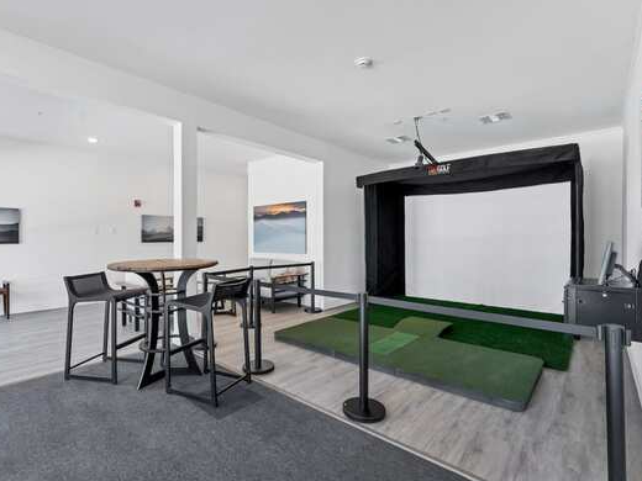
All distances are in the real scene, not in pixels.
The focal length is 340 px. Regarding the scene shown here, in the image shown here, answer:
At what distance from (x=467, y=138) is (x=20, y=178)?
7610 mm

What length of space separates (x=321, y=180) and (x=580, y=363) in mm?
4235

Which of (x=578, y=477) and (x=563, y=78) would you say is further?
(x=563, y=78)

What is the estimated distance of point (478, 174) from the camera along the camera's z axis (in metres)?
5.52

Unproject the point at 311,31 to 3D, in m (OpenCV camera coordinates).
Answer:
(-0.09, -1.71, 2.75)

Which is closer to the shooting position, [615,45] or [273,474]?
[273,474]

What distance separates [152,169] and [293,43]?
5.50 m

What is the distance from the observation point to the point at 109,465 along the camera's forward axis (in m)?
1.85

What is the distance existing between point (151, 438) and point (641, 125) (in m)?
4.20

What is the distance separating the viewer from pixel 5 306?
500cm

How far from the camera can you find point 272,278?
5858 mm

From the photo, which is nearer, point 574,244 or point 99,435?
point 99,435

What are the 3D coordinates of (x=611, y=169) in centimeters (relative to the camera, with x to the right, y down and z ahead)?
(431, -107, 547)

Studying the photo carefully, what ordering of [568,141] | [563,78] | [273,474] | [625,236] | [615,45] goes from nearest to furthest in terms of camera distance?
[273,474] → [615,45] → [563,78] → [625,236] → [568,141]

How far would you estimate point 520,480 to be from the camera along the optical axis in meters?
1.93

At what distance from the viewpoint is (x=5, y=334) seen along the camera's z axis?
4.19 meters

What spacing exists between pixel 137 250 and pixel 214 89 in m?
4.62

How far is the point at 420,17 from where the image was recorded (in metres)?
2.63

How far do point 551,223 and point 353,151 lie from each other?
357 cm

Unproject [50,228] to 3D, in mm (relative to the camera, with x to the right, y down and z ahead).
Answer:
(-4861, -210, 5686)

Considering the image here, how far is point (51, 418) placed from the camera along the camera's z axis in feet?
7.42

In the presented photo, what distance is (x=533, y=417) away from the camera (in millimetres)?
2602

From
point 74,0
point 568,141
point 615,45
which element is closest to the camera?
point 74,0
